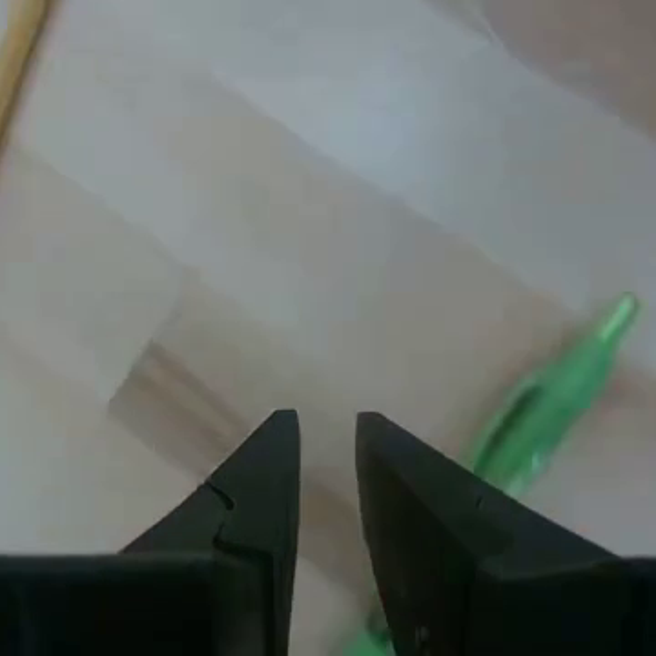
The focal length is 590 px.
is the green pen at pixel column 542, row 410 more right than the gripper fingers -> yes
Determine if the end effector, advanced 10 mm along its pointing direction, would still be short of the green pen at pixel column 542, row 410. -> yes
